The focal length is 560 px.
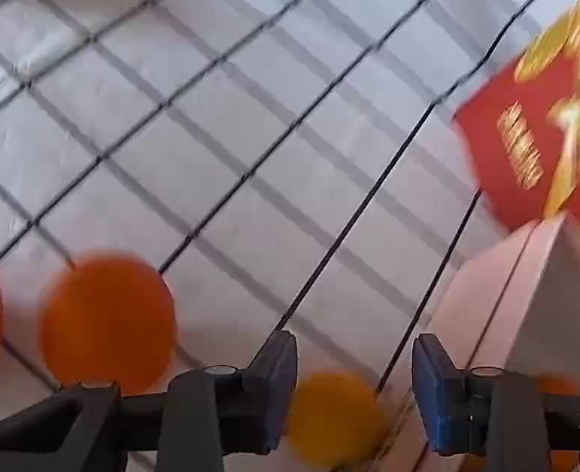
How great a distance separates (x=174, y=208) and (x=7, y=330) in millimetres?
80

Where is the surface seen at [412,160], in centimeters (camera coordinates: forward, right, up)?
(27.5, 6.1, 3.8)

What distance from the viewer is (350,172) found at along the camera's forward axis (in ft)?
0.841

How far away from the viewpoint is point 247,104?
249 mm

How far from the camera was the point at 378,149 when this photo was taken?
26.9cm

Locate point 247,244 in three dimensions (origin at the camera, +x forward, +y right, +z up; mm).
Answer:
(221, -17, -3)

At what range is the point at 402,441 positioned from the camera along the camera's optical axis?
17.2 centimetres

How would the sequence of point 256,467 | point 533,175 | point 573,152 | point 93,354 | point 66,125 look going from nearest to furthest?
point 93,354
point 256,467
point 66,125
point 573,152
point 533,175

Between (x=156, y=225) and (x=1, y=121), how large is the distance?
7.7 cm

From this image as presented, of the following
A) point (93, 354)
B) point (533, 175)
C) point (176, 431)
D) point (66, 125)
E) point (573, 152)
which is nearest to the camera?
point (176, 431)

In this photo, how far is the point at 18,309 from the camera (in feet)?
0.580

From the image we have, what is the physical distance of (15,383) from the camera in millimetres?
167

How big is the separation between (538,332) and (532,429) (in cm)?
18.2

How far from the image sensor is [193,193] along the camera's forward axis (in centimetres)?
22.1

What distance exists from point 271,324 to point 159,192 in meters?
0.067

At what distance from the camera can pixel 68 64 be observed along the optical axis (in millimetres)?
220

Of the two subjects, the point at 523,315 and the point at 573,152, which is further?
the point at 573,152

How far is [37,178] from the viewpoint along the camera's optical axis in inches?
7.75

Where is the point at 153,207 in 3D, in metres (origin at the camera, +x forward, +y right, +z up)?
(0.212, -0.053, 0.011)

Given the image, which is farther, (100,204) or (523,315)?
(100,204)

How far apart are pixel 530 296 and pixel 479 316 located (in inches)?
0.99

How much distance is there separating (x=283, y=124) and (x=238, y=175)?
0.037 metres

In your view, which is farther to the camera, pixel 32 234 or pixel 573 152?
pixel 573 152
